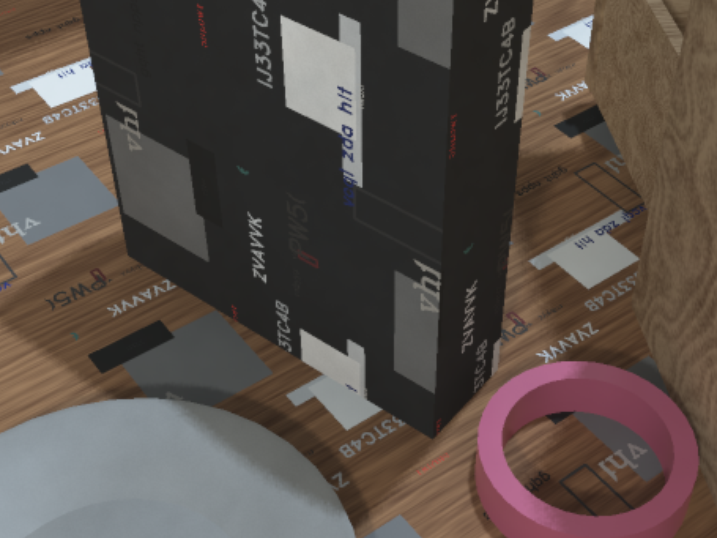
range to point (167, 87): 553 millimeters
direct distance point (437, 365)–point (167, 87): 172 millimeters
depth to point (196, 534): 539 millimeters
